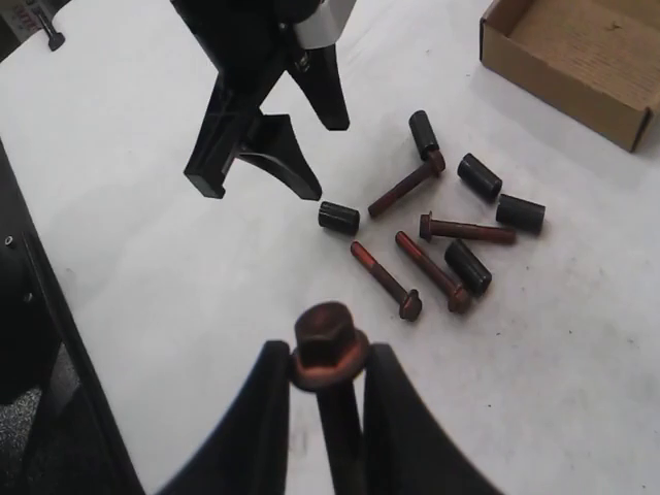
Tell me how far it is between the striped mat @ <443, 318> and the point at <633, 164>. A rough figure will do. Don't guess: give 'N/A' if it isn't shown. N/A
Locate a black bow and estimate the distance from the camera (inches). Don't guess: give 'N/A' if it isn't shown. N/A
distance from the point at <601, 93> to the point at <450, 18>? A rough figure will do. 7 in.
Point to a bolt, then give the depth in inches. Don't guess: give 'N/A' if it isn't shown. <330, 343>, 4 in
